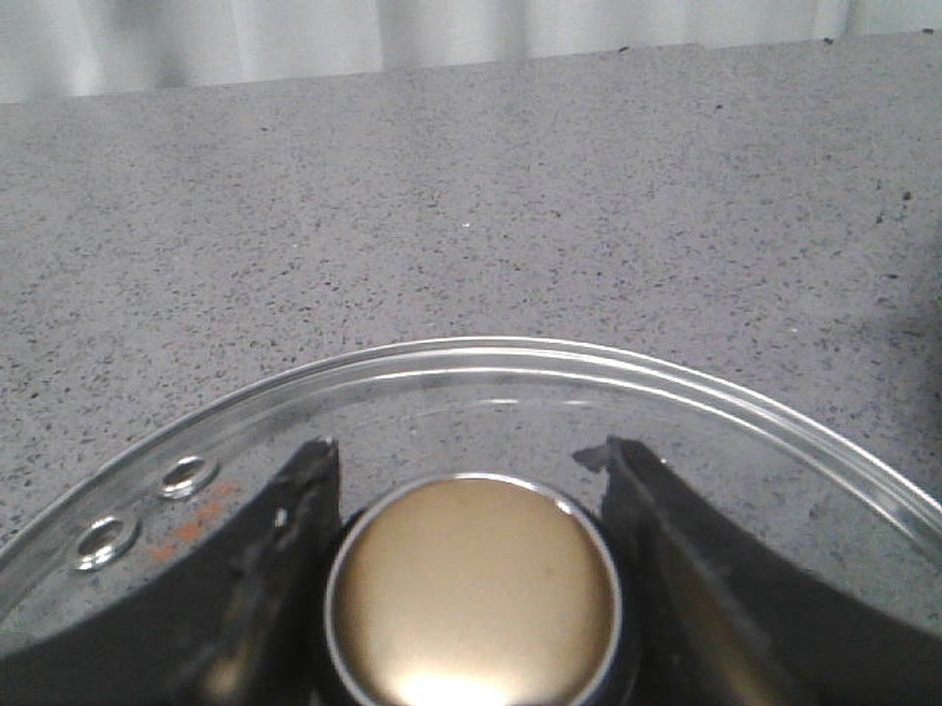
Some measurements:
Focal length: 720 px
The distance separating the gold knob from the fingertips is 0.9 inches.
